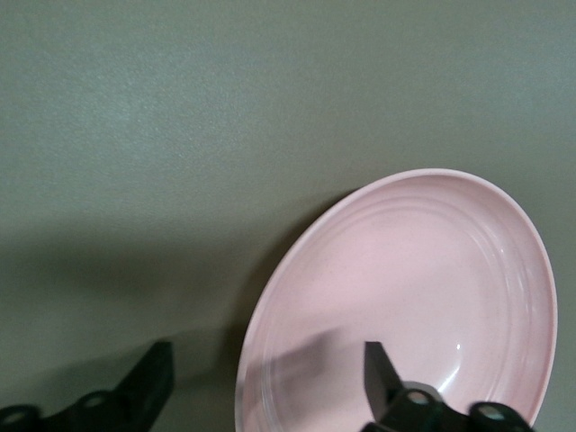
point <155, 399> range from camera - 13 cm
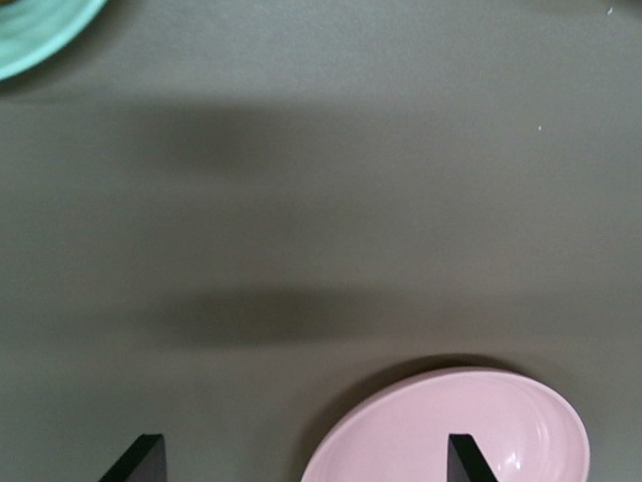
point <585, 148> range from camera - 25 cm
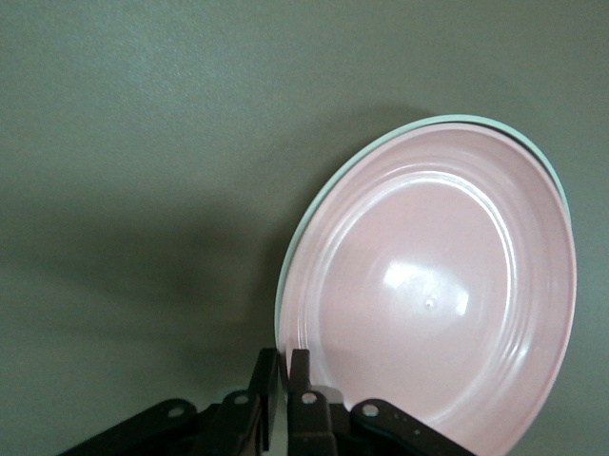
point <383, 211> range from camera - 18 cm
